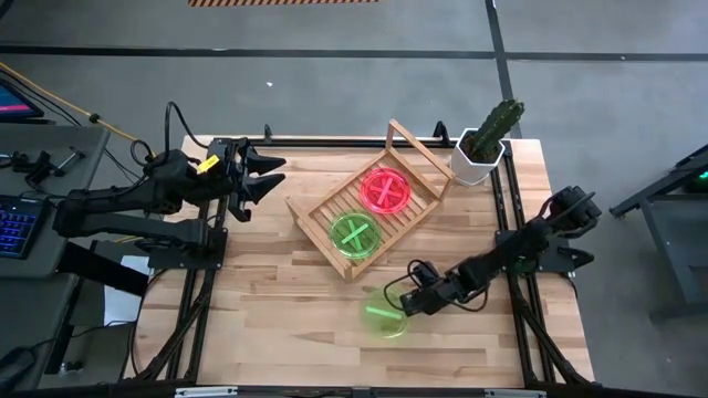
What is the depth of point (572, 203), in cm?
66.5
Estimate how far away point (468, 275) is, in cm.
78.9
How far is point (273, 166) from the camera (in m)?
0.699
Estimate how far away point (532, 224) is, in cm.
67.7
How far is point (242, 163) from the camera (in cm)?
69.7
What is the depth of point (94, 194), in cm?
70.4
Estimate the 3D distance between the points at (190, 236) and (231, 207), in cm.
35.8
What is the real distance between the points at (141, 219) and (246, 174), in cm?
35.5
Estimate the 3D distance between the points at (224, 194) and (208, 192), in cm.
2.9
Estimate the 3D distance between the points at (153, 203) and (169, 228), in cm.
22.4
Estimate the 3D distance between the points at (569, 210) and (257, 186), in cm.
59.4
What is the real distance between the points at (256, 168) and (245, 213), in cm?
11.5
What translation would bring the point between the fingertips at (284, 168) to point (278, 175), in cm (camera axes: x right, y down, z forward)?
-0.9, 1.4, -1.7
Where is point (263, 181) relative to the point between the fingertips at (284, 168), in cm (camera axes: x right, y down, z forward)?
-3.5, 2.7, -2.2
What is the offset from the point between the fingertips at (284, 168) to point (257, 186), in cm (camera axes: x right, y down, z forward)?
-5.0, 3.4, -1.2
